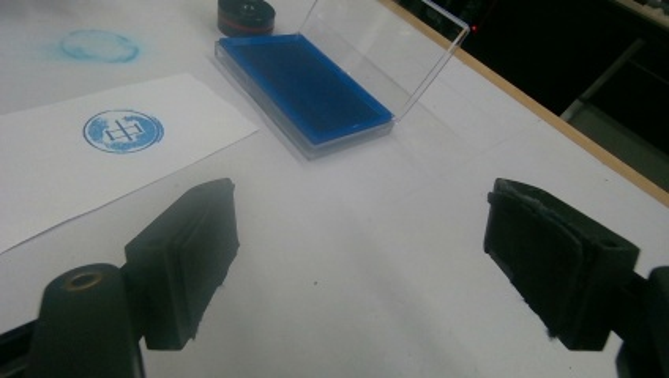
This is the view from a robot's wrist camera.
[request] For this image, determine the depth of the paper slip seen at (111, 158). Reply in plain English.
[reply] From the lens, the paper slip seen at (111, 158) is about 7.4 in away.
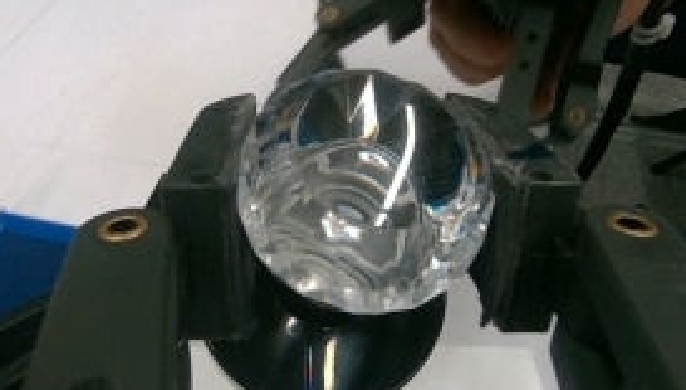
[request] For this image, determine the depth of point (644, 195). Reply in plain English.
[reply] From the lens, point (644, 195) is about 47.2 in away.
